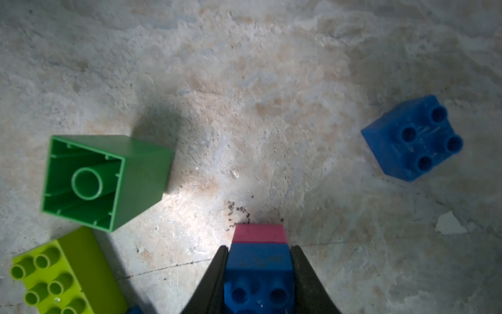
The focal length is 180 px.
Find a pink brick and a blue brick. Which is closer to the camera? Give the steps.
Pink brick: at (259, 233), depth ≈ 10.1 cm
Blue brick: at (259, 269), depth ≈ 7.3 cm
Comparison: 7.3 < 10.1
Closer: blue brick
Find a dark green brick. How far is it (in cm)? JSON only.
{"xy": [108, 179], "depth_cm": 7.9}
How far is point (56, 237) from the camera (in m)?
0.118
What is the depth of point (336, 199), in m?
0.114
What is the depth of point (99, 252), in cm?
11.6
